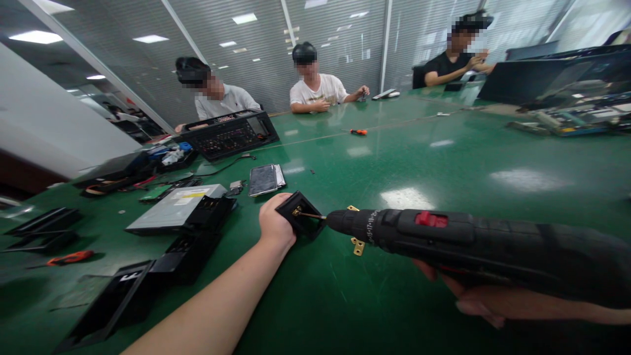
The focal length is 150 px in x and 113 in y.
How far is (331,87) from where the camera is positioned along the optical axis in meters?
1.382

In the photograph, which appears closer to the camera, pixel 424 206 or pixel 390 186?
pixel 424 206

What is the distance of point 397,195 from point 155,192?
0.748 m

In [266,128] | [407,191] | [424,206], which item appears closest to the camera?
[424,206]

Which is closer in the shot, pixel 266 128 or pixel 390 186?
pixel 390 186

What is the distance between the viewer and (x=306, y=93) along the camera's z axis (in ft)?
4.551

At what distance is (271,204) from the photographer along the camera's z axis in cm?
24.5

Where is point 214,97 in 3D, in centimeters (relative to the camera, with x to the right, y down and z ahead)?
(-76.5, -84.3, 113.9)

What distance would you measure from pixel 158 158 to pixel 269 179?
74.9 centimetres

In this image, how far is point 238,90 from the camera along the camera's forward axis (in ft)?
4.272

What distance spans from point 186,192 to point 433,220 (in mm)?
552

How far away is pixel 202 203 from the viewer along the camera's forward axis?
1.118 feet

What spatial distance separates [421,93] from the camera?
143.3 cm

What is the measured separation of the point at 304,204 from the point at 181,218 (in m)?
0.289

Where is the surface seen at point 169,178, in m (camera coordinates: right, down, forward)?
(-0.599, -0.020, 0.618)

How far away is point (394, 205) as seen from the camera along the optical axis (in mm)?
313

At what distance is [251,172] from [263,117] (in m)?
0.402

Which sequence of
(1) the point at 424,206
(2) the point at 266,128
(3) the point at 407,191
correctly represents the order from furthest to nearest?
1. (2) the point at 266,128
2. (3) the point at 407,191
3. (1) the point at 424,206

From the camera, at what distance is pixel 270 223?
0.759 ft

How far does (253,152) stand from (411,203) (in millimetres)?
678

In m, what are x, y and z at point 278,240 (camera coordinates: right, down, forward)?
(-0.058, 0.113, 0.227)

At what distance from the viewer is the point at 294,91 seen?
1.338 metres
